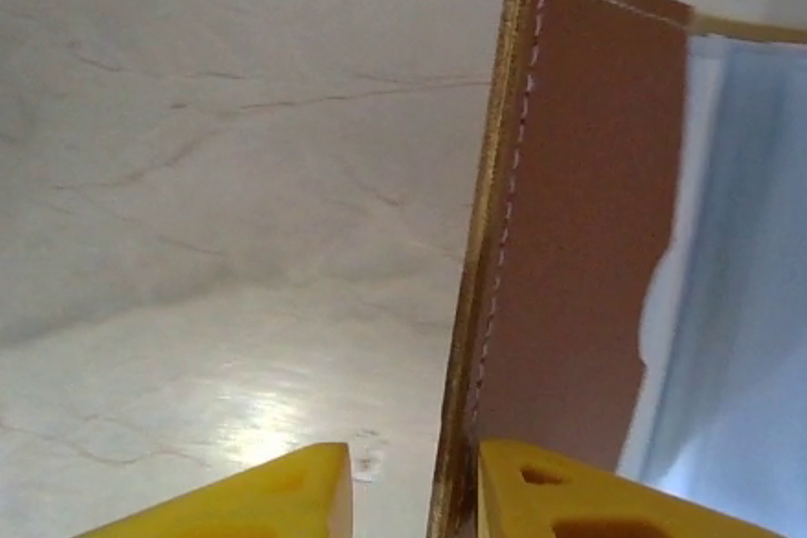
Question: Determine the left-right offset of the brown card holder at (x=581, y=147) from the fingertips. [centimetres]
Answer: right by 2.4 centimetres

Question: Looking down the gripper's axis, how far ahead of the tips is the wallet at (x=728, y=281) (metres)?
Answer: around 0.056 metres

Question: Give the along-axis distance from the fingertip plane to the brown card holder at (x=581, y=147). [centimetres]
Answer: around 2.7 centimetres

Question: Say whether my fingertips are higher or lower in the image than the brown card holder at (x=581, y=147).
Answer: lower

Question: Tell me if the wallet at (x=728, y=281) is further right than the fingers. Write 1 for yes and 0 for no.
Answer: 1

